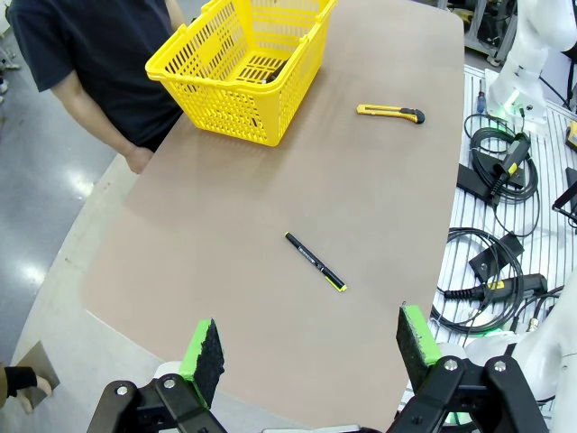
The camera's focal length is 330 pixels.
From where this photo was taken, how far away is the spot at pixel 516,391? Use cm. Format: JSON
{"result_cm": 7}
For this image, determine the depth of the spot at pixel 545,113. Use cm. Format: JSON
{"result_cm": 76}
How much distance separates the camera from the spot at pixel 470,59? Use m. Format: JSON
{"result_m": 2.01}
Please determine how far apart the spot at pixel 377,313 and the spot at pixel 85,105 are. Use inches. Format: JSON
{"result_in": 31}
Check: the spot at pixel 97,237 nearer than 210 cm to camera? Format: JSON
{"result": true}
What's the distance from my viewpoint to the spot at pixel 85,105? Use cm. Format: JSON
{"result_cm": 66}
